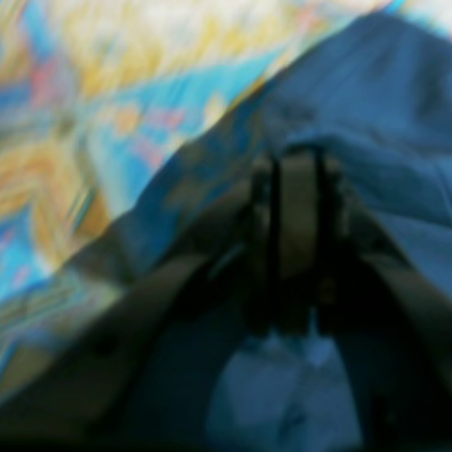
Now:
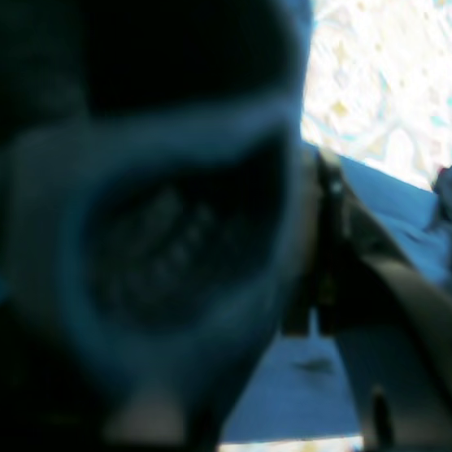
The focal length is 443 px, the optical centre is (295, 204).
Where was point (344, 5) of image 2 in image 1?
out of view
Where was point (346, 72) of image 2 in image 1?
out of view
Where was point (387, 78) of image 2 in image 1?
out of view
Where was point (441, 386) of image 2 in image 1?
on the gripper
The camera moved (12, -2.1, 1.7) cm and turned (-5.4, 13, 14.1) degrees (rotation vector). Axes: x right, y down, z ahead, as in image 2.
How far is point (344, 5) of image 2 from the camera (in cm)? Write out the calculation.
Match in image 1: out of view, so can't triangulate
Depth ≈ 32.0 cm
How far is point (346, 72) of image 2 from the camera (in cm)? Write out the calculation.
Match in image 1: out of view, so can't triangulate
Depth ≈ 31.3 cm
